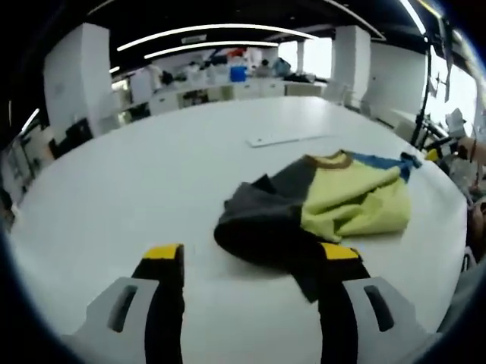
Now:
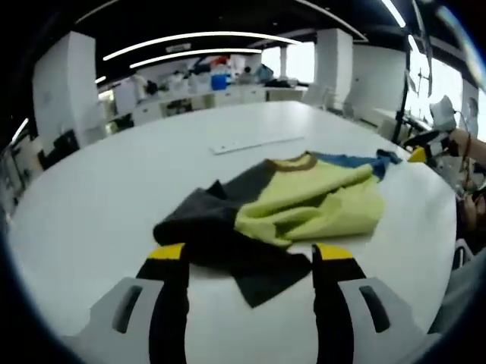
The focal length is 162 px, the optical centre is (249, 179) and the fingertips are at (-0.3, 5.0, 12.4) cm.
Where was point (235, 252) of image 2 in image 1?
[297, 250]
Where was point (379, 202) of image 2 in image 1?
[408, 202]
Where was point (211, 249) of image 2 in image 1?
[276, 247]
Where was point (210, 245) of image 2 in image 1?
[276, 243]
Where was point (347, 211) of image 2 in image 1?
[387, 210]
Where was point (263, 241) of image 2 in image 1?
[324, 238]
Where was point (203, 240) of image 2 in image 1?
[267, 238]
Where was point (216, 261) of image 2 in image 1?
[277, 259]
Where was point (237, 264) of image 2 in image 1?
[296, 261]
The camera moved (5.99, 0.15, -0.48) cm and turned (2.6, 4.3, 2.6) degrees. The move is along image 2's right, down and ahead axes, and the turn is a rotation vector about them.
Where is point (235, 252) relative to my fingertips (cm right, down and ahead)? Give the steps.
In image 1: (297, 250)
Lens distortion: too large to triangulate
Depth by eye ~ 16.7 cm
Right of the camera ~ -1.6 cm
Down from the camera ~ 8.2 cm
Offset = (right, down, depth) - fingertips = (-1.6, 8.2, 16.7) - (-0.3, 5.0, 12.4) = (-1.3, 3.2, 4.3) cm
If I closed now, would that point be between the fingertips? no
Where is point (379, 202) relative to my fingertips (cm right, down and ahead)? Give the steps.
In image 1: (408, 202)
Lens distortion: too large to triangulate
Depth by eye ~ 21.3 cm
Right of the camera ~ 22.7 cm
Down from the camera ~ 4.0 cm
Offset = (right, down, depth) - fingertips = (22.7, 4.0, 21.3) - (-0.3, 5.0, 12.4) = (23.0, -1.0, 8.9) cm
If I closed now, would that point be between the fingertips? no
